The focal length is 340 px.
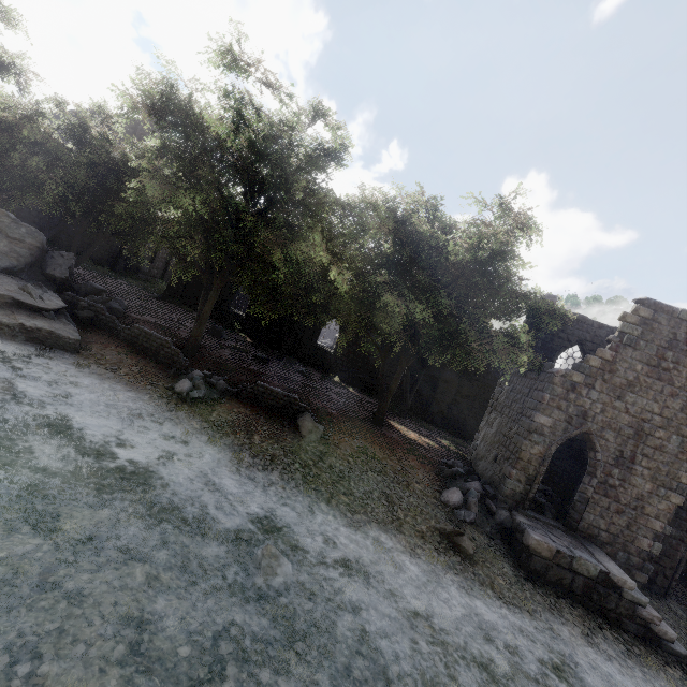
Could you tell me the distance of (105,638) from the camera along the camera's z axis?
5.48 meters

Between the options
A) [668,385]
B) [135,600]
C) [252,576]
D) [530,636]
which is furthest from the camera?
[668,385]

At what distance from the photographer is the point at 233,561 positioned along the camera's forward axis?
7637 mm

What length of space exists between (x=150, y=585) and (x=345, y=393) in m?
16.5

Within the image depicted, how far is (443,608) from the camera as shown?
29.1 ft

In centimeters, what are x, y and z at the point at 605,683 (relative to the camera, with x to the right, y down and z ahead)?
(682, 883, 893)

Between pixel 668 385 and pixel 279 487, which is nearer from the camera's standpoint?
pixel 279 487

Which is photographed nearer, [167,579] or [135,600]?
[135,600]

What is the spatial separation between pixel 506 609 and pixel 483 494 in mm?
4691

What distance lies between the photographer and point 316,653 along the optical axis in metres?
6.58

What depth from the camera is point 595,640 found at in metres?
10.2

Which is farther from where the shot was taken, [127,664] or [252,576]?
[252,576]

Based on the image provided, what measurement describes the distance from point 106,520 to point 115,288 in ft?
61.0

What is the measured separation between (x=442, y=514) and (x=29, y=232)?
2004 centimetres

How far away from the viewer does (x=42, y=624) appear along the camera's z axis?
5.32 metres

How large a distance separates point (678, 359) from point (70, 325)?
23149 mm

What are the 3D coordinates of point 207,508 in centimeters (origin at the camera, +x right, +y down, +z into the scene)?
(-343, 416, 866)

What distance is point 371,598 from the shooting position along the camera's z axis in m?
8.24

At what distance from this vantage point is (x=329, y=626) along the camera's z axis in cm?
720

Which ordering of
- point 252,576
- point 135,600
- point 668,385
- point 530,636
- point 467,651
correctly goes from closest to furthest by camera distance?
point 135,600, point 252,576, point 467,651, point 530,636, point 668,385

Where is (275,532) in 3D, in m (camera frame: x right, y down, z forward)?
(-1.75, 4.87, 8.83)

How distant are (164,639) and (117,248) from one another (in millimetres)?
32797

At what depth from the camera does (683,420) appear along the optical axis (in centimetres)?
1321
